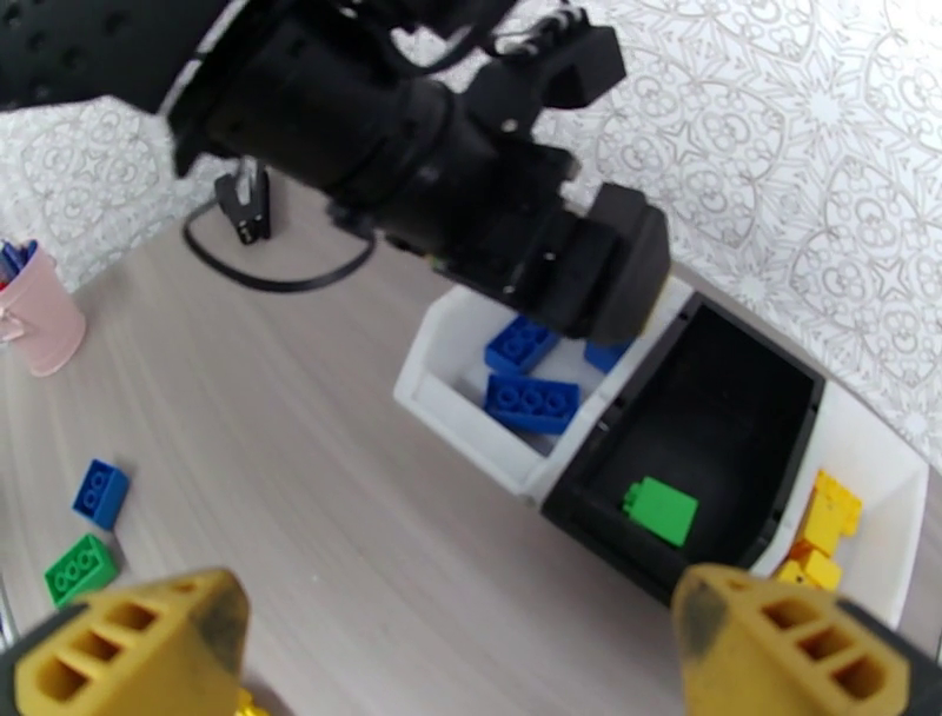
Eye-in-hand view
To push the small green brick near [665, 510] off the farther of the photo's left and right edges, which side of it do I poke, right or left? right
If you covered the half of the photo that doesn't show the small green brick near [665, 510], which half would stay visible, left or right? right
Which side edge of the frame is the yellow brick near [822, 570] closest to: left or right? right
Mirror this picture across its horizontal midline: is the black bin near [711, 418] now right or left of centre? right
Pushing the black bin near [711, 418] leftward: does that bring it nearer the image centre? yes
